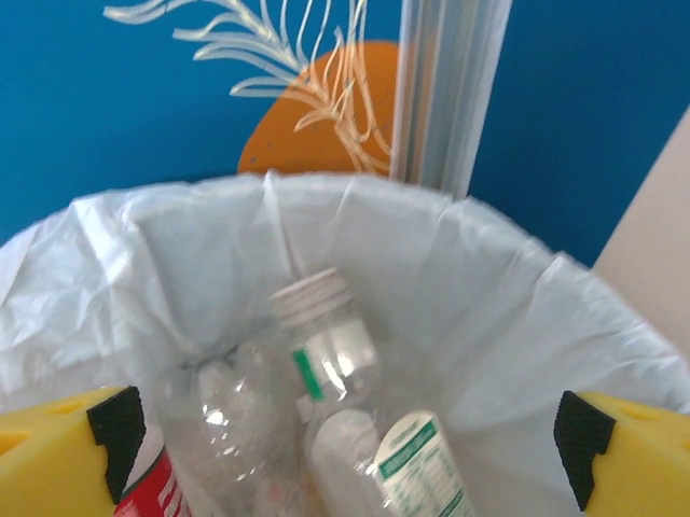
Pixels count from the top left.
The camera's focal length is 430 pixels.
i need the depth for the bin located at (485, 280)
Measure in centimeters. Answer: 18.1 centimeters.
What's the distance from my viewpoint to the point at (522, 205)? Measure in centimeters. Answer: 23.7 centimeters.
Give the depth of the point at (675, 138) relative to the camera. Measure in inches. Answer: 6.0 inches.
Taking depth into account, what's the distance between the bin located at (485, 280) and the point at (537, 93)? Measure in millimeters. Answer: 98 millimeters.
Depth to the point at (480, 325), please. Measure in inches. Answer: 7.6 inches.
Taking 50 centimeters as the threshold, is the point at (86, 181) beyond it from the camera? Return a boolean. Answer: False
